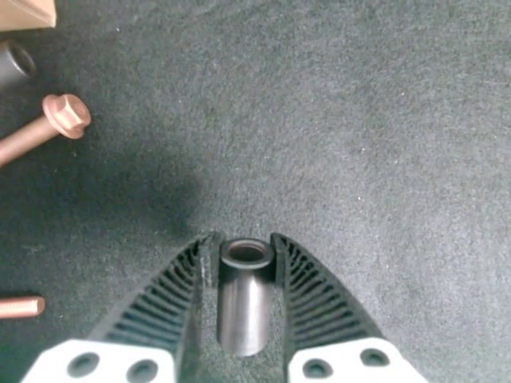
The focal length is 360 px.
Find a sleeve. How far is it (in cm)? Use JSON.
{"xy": [244, 300], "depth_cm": 11.8}
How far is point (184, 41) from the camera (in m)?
0.168
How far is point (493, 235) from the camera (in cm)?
17.6
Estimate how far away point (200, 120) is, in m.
0.173
